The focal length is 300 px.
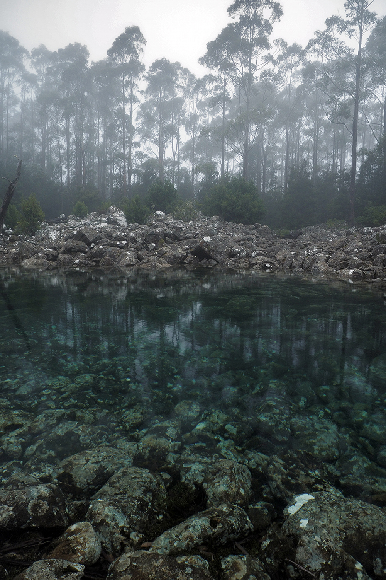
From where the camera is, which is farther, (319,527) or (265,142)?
(265,142)

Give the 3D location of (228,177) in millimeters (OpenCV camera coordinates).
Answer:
(2802, -8897, 23953)

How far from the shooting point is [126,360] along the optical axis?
3.68 m

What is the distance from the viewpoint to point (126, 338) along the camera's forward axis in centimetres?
443

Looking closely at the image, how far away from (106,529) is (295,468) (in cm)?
122

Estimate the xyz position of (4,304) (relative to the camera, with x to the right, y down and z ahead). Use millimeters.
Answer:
(-3923, 301, 6281)

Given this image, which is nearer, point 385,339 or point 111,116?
point 385,339

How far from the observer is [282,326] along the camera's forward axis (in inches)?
197

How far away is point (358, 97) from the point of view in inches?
811

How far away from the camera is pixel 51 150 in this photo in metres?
39.9

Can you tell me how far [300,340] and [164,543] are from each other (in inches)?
135

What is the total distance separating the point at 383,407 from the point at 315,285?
6.24 meters

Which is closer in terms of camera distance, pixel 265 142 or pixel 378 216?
pixel 378 216

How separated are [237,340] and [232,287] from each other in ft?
13.7

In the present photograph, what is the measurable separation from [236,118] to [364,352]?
1086 inches

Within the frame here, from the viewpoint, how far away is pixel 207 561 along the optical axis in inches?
51.1

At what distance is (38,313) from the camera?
564 centimetres

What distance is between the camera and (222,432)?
2.36m

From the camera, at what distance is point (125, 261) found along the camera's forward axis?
13648mm

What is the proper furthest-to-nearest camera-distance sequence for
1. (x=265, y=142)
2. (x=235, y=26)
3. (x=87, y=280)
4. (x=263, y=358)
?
(x=265, y=142), (x=235, y=26), (x=87, y=280), (x=263, y=358)

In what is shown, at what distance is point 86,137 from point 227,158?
747 inches

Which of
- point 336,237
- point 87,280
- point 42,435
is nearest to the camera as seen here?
point 42,435

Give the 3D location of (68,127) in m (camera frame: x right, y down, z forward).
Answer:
(-14.12, -18.30, 34.12)
